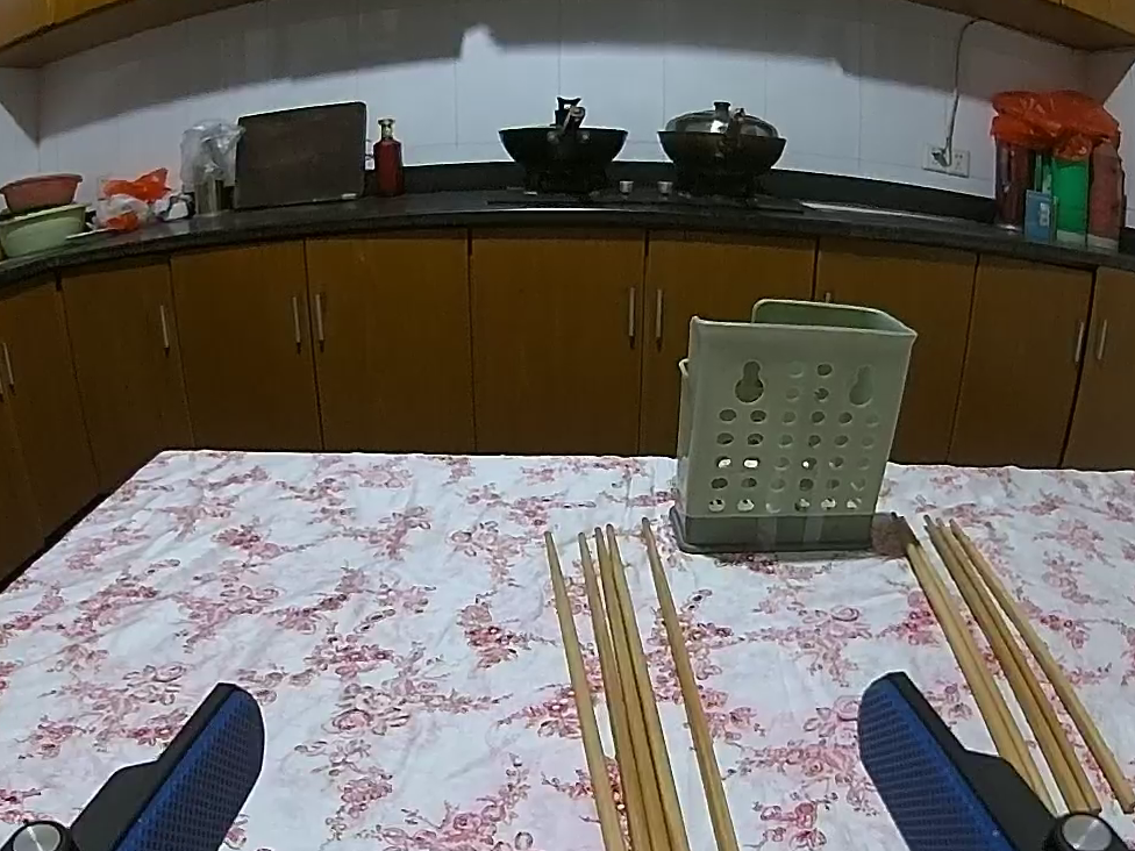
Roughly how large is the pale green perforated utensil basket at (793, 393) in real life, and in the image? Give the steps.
Actual size ≈ 15.4 cm
Opposite edges: (788, 549), (800, 301)
Size in pixels = √((800 − 788)² + (549 − 301)²) = 248 px
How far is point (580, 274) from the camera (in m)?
1.48
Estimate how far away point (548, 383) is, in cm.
157.9
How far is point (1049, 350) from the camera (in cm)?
147.7
